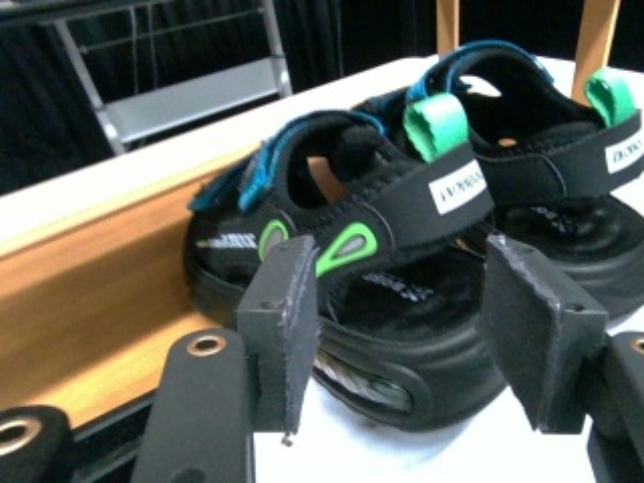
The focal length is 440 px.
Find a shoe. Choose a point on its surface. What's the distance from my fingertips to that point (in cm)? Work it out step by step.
Where the fingertips would meet: at (401, 266), depth ≈ 11.2 cm
Shoe: at (300, 186), depth ≈ 17.8 cm
Ahead = object depth − fingertip depth = 17.8 − 11.2 = 6.6 cm
Right of the fingertips ≈ -3.5 cm
Down from the fingertips ≈ -2.9 cm
Total distance = √(ahead² + right² + down²) = √(6.6² + (-3.5)² + (-2.9)²) = 8.0 cm
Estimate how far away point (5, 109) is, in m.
1.758
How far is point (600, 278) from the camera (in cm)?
16.2
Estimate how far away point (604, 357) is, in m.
0.068
